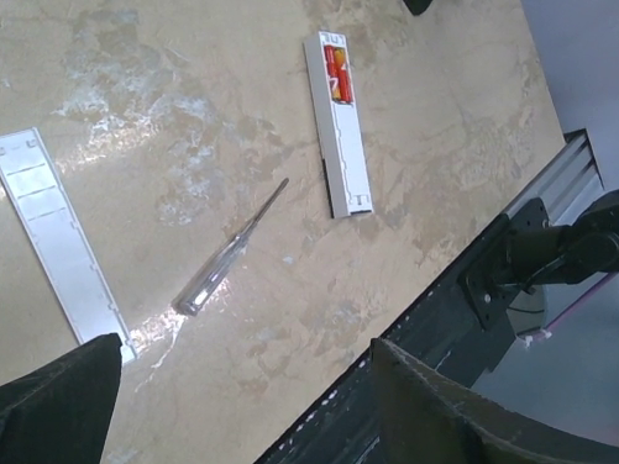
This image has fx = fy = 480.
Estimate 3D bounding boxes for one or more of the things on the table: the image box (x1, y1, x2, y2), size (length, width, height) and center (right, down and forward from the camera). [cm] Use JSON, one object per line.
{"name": "white battery box", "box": [304, 32, 373, 218], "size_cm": [14.7, 3.0, 2.3], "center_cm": [2.1, -8.6, 40.9]}

